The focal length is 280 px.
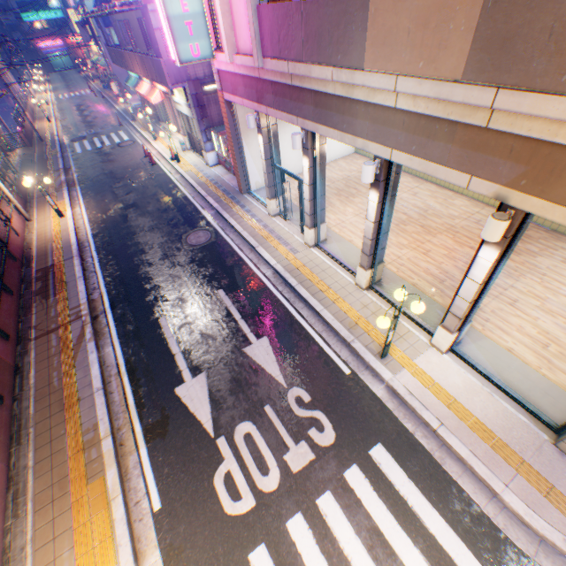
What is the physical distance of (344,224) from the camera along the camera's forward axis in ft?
39.3

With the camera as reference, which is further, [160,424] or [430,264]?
[430,264]

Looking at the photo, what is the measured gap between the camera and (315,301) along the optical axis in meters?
9.11

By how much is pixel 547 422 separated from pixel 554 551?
2238 mm

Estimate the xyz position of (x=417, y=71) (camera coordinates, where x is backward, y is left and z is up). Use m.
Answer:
(-4.66, -2.22, 3.49)

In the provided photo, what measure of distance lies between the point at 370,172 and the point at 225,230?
26.0 feet

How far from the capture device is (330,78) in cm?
627

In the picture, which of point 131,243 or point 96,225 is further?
point 96,225

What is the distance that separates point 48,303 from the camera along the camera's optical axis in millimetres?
10180

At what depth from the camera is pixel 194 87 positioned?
14.7m

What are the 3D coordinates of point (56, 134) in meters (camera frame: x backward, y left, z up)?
(-26.27, 21.05, 13.75)

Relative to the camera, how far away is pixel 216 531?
5488 mm

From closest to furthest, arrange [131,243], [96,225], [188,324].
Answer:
[188,324], [131,243], [96,225]

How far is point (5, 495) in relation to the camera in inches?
235

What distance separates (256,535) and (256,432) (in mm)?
1837

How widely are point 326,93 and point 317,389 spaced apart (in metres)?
7.33

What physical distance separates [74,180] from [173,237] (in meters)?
11.4

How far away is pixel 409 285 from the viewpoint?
9.23 metres

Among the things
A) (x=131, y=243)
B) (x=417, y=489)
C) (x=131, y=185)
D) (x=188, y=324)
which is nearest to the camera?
(x=417, y=489)

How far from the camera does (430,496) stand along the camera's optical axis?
219 inches

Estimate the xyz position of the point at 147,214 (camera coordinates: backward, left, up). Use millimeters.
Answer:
(-14547, 6978, 3523)

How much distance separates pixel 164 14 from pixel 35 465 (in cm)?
1271

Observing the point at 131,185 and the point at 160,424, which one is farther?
the point at 131,185
